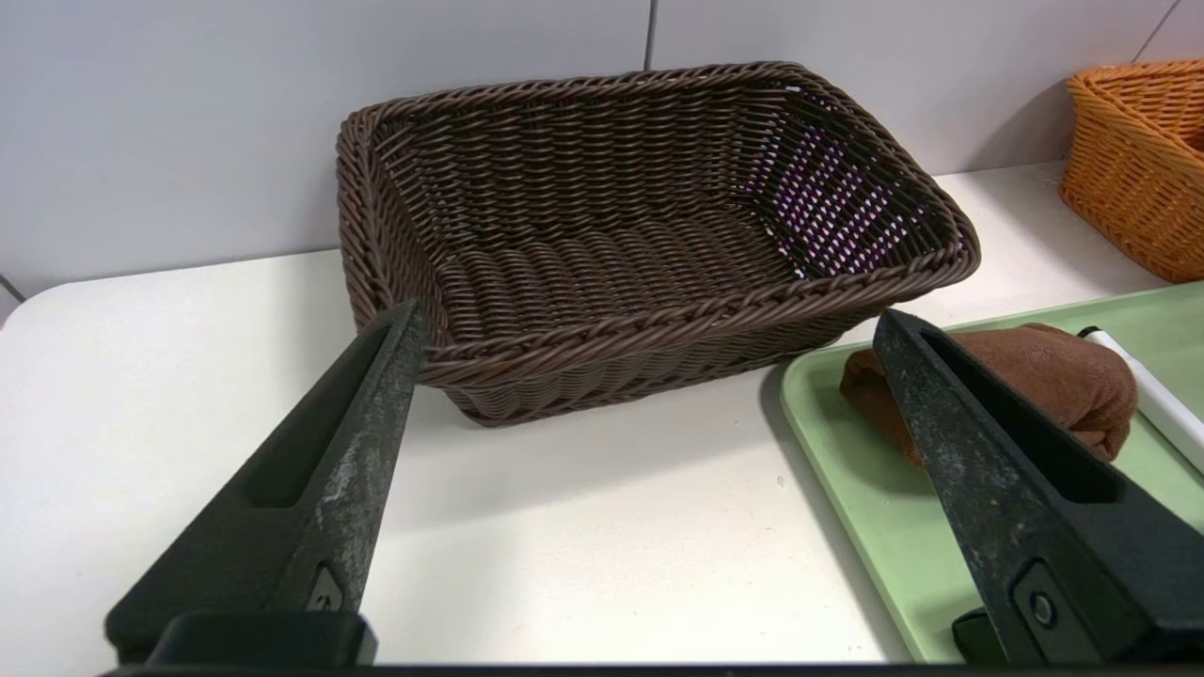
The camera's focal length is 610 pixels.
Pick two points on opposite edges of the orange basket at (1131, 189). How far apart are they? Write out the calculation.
Actual span ~ 15.2 cm
Edges: (1131, 64), (1131, 258)
Apparent span = 258 - 64 = 194 px
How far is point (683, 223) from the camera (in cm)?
42.7
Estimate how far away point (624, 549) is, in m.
0.286
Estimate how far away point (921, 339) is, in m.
0.108
